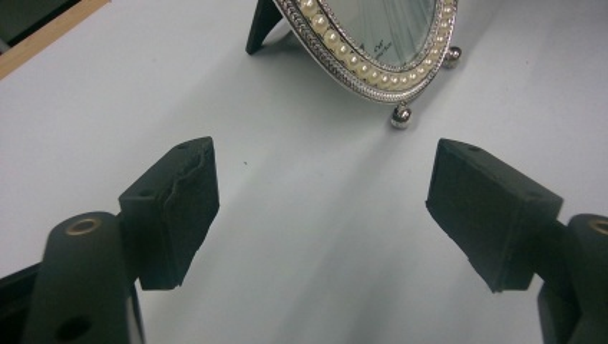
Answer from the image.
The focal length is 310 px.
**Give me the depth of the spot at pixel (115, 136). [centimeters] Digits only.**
21.2

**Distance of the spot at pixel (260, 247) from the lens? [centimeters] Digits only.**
15.2

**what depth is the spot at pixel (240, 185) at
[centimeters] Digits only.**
17.3

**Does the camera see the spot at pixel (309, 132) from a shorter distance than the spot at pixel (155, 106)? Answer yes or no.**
Yes

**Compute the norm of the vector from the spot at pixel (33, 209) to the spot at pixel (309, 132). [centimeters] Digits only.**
17.5

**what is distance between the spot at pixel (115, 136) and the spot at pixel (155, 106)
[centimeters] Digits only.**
3.4

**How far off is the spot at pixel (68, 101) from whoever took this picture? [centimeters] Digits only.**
24.3

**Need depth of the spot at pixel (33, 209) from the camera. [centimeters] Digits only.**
18.9

